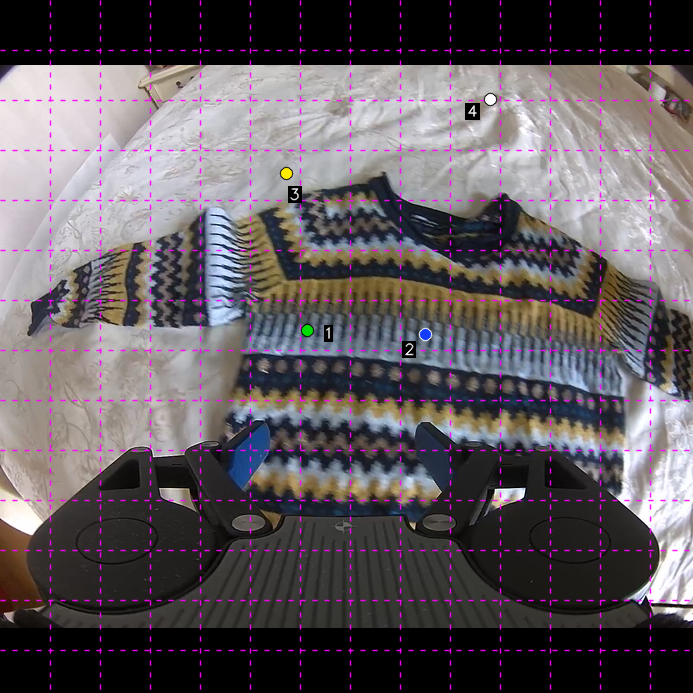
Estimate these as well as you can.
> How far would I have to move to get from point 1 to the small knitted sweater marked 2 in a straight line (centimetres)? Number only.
10.8
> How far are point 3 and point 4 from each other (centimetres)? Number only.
43.7
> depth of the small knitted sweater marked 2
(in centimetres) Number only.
28.5
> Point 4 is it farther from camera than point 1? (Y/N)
Y
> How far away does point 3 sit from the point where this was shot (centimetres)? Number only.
37.1
